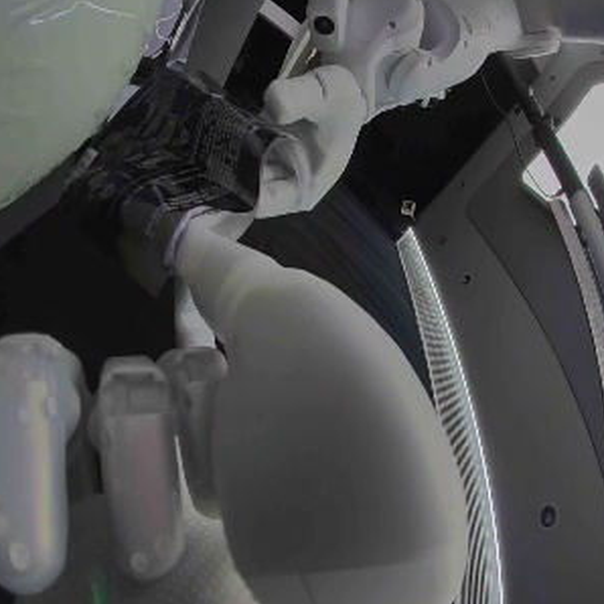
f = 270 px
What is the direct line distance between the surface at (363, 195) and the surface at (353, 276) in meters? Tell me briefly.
approx 1.49 m
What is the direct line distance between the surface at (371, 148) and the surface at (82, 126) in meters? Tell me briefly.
approx 2.88 m
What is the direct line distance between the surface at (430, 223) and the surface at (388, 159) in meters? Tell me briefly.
approx 0.65 m
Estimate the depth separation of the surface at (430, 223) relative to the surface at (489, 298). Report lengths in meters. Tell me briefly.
Close to 0.94 m.
